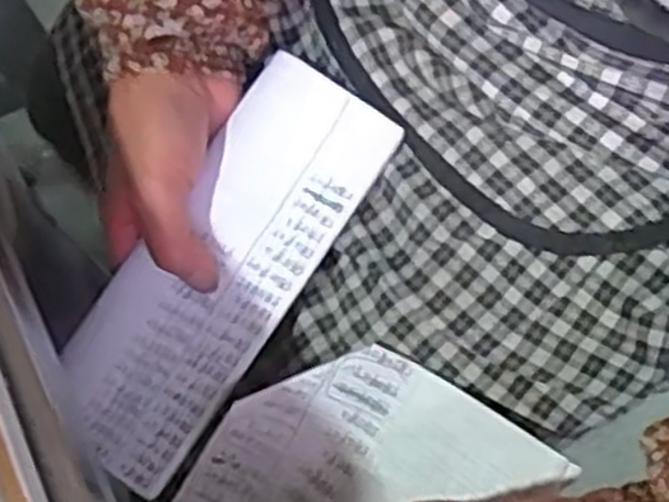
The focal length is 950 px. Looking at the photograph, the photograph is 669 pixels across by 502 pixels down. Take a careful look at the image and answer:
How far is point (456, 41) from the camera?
0.412 m

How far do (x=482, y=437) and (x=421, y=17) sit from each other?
18.9 centimetres

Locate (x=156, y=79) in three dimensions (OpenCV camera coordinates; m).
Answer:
(-0.079, -0.077, 0.436)

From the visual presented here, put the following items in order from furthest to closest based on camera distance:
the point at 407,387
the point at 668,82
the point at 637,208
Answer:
the point at 407,387 → the point at 637,208 → the point at 668,82

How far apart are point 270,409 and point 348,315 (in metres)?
0.058

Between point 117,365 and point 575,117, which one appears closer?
point 575,117

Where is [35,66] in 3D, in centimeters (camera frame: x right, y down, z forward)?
(-27.4, -16.9, 90.4)

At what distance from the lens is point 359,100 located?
448mm

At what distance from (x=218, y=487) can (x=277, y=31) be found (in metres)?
0.225

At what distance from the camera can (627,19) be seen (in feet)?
1.104

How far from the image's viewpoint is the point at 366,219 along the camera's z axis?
45.6cm

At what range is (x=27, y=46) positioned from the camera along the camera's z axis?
0.882m

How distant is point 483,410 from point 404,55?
16.9 centimetres

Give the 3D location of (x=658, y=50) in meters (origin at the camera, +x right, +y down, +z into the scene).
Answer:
(0.120, -0.074, 0.344)

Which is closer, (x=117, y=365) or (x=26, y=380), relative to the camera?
(x=26, y=380)

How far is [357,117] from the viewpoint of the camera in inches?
17.68

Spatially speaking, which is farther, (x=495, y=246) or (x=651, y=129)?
(x=495, y=246)

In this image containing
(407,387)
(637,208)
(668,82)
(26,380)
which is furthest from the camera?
(407,387)

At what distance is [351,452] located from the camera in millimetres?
445

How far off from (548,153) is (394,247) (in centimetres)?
8.6

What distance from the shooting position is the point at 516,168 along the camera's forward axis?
41.8cm

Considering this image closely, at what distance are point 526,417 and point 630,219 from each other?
105 mm

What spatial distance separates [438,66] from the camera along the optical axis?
43.6 cm
